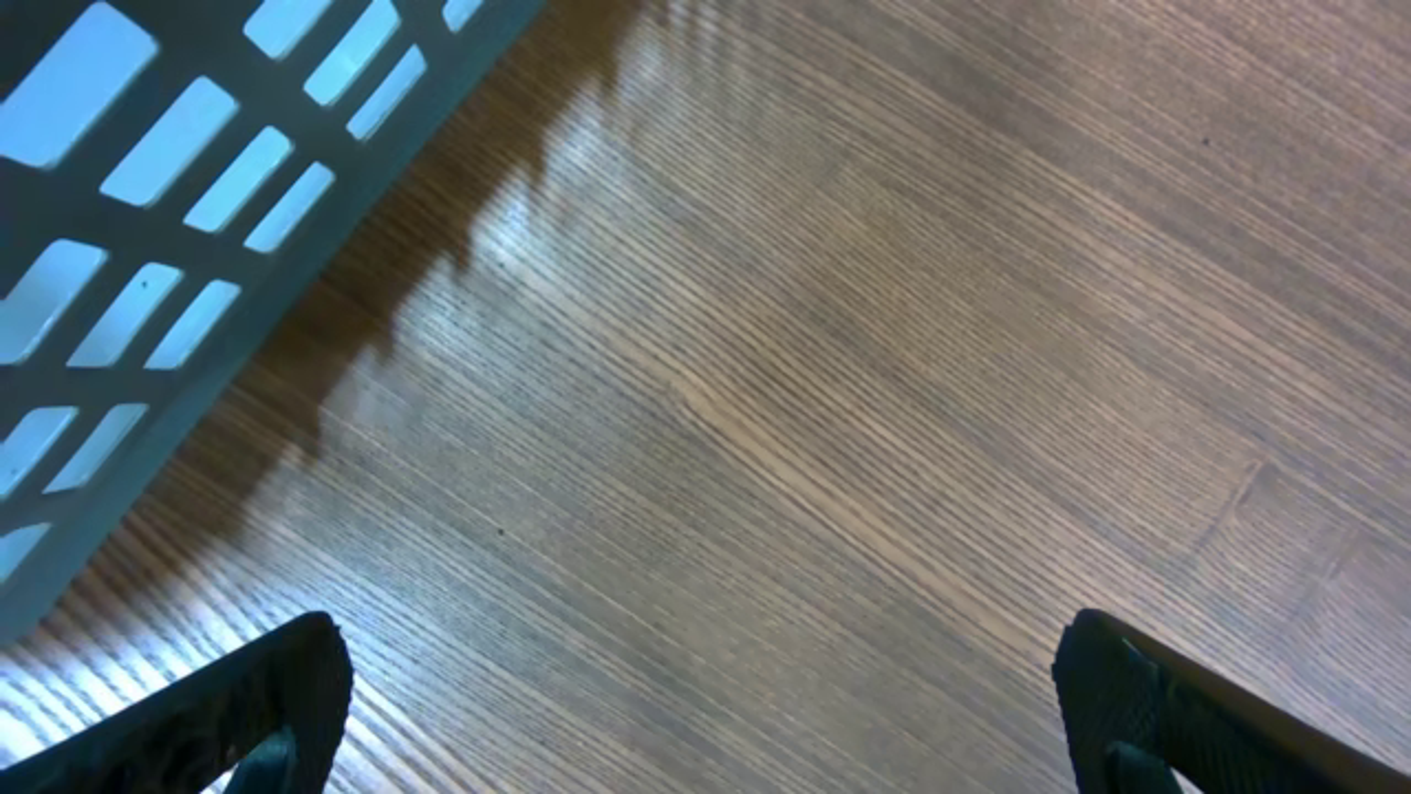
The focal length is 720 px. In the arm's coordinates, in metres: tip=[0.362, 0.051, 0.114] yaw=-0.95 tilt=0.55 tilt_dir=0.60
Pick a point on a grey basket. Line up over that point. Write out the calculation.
Grey basket: at (217, 122)
Spot straight below the gripper: (700, 545)
Offset right in the picture ≈ -0.094 m
Offset up in the picture ≈ 0.090 m
Picture right, in the arm's axes = (cos(yaw), sin(yaw)) = (cos(-0.95), sin(-0.95)) = (0.582, -0.813)
Picture up, in the arm's axes = (-sin(yaw), cos(yaw)) = (0.813, 0.582)
Move = offset right × picture right + offset up × picture up = -0.094 × (0.582, -0.813) + 0.090 × (0.813, 0.582) = (0.018, 0.129) m
Target = tip + move = (0.362, 0.051) + (0.018, 0.129) = (0.380, 0.180) m
Length of the move = √(0.018² + 0.129²) = 0.130 m
Lined up already (within 0.02 m)? 0.130 ≥ 0.02, so no
